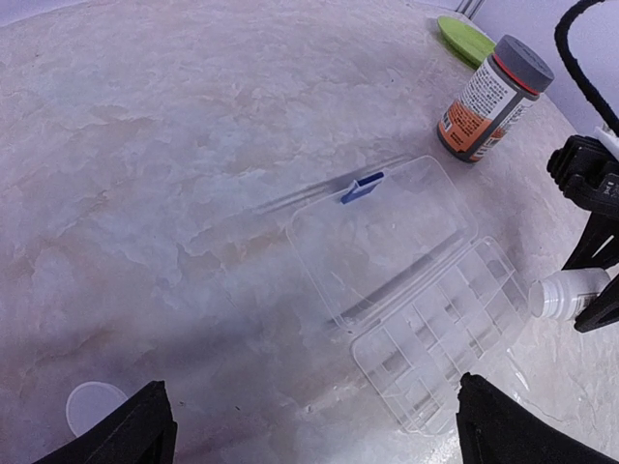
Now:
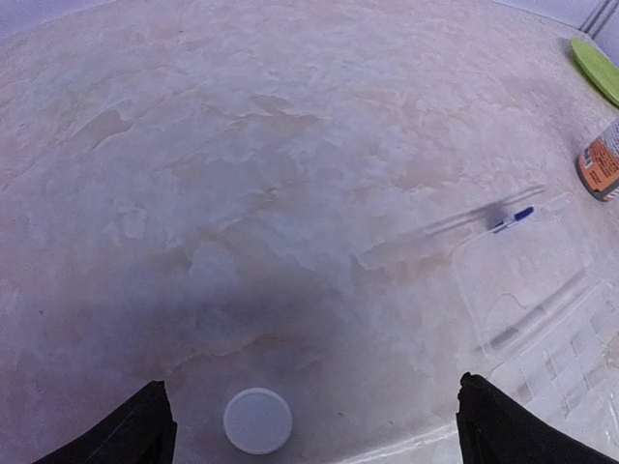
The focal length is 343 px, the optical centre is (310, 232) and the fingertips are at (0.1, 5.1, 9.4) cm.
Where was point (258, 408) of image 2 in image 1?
[98, 400]
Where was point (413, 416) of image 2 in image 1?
[261, 399]
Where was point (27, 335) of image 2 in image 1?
out of view
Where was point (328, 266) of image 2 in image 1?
[154, 257]
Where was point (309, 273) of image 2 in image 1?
[137, 265]
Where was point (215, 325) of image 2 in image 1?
[55, 326]
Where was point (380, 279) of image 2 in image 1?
[208, 264]
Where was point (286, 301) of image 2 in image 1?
[116, 295]
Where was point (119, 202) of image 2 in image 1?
out of view
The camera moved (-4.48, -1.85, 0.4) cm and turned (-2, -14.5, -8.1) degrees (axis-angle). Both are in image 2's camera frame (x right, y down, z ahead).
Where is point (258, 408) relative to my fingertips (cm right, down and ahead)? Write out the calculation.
In image 1: (98, 400)
Lens distortion: too large to triangulate
Estimated depth ≈ 13.5 cm
Right of the camera ≈ -2.3 cm
Down from the camera ≈ 7.7 cm
From the fingertips = (right, down, depth) - fingertips = (-2.3, 7.7, 13.5) - (0.1, 5.1, 9.4) = (-2.4, 2.6, 4.1) cm
If I closed now, would that point be between the fingertips? no
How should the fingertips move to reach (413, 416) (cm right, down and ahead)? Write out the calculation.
In image 1: (261, 399)
Lens distortion: too large to triangulate
Estimated depth ≈ 14.3 cm
Right of the camera ≈ 4.9 cm
Down from the camera ≈ 8.8 cm
From the fingertips = (right, down, depth) - fingertips = (4.9, 8.8, 14.3) - (0.1, 5.1, 9.4) = (4.8, 3.7, 4.9) cm
If I closed now, would that point be between the fingertips? no
